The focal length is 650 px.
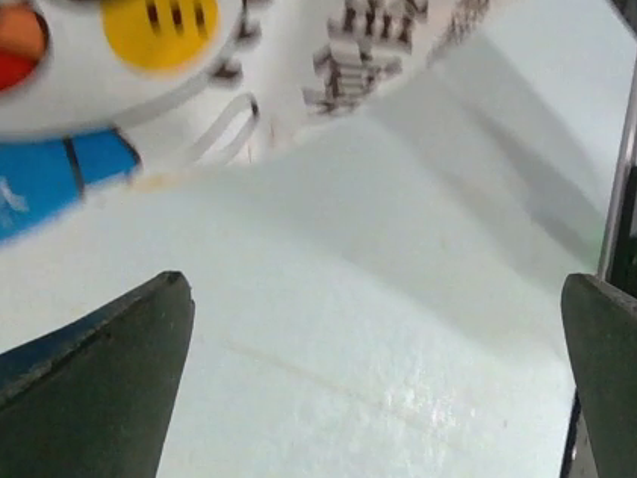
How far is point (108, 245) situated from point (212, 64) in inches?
5.92

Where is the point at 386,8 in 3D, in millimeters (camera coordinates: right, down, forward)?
(17, -58, 160)

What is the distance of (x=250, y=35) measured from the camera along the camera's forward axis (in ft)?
0.493

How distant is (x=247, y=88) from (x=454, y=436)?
0.296 meters

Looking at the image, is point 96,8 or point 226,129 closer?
point 96,8

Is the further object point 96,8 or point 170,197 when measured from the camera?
point 170,197

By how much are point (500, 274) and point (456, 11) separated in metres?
0.292

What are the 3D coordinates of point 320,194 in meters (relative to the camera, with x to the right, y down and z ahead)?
(0.002, -0.024, 0.349)

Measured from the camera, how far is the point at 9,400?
83 mm

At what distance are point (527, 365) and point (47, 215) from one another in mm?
364

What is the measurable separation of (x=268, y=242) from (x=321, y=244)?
32mm

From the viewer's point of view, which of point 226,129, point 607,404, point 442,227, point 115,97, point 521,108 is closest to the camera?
point 607,404

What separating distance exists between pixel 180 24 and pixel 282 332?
208 mm

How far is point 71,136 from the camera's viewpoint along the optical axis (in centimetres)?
14.7

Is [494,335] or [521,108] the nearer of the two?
[494,335]

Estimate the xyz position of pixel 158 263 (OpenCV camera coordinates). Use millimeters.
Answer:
(-69, 11, 292)

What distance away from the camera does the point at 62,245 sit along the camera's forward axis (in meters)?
0.269

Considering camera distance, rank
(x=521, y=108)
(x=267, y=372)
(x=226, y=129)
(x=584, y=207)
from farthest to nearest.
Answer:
(x=584, y=207), (x=521, y=108), (x=267, y=372), (x=226, y=129)

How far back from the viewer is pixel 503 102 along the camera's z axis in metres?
0.455

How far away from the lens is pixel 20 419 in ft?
0.279

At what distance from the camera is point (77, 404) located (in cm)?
10.0

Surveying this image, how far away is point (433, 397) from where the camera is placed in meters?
0.385

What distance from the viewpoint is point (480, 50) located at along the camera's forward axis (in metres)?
0.446
